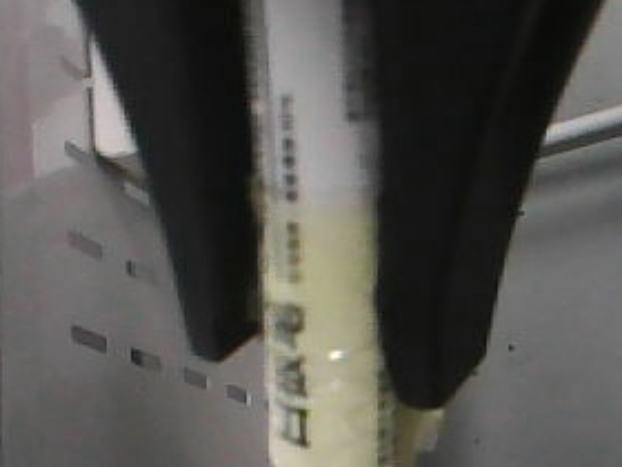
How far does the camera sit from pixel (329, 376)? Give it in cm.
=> About 12.7 cm from the camera.
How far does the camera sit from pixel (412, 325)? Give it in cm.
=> About 12.2 cm from the camera.
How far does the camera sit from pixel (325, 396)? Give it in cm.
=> About 12.8 cm from the camera.
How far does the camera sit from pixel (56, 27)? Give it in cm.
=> About 47.3 cm from the camera.
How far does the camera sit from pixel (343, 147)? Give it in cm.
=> About 11.6 cm from the camera.
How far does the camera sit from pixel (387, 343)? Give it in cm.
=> About 12.5 cm from the camera.
